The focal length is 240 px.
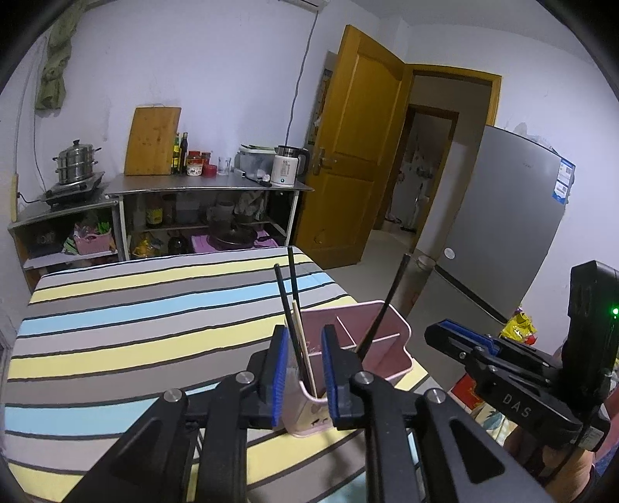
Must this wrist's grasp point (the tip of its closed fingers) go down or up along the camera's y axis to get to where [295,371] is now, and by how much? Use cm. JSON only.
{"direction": "down", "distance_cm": 6.5}

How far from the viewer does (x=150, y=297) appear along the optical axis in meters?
0.391

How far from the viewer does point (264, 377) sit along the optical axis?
79 mm

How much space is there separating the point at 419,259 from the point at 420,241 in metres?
0.360

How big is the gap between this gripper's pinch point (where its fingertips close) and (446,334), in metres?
0.108

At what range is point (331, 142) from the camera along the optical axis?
1395mm

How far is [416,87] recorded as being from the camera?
7.557ft

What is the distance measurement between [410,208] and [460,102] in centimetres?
208.1

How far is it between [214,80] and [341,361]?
1.692m

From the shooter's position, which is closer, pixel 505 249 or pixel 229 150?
pixel 505 249

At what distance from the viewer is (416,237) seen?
9.737 ft

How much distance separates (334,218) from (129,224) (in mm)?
1439

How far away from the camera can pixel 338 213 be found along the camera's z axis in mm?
1782

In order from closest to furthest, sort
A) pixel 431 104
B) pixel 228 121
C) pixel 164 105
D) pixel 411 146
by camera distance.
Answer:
pixel 164 105, pixel 228 121, pixel 431 104, pixel 411 146

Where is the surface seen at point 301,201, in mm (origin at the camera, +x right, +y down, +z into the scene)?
(-39, -470, 1572)

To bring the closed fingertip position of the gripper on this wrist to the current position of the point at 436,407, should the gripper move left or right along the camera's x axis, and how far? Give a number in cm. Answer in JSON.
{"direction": "right", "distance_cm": 4.2}

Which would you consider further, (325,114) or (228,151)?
(228,151)

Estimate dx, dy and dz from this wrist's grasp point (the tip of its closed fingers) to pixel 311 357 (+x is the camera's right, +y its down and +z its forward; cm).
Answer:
(0.5, 5.3, 9.7)

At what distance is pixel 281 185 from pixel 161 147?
793 mm

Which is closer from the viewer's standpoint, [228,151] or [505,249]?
[505,249]

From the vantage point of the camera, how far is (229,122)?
129.2 centimetres

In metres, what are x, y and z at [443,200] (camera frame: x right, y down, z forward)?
(1.697, -0.860, 2.502)

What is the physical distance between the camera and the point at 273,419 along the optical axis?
0.065 m

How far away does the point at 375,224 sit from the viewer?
3.328m

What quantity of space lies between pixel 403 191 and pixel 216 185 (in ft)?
10.590

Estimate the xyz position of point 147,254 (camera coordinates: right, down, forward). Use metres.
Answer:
(-0.975, -0.096, 1.217)

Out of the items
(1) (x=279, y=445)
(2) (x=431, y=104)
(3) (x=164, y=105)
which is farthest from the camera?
(2) (x=431, y=104)
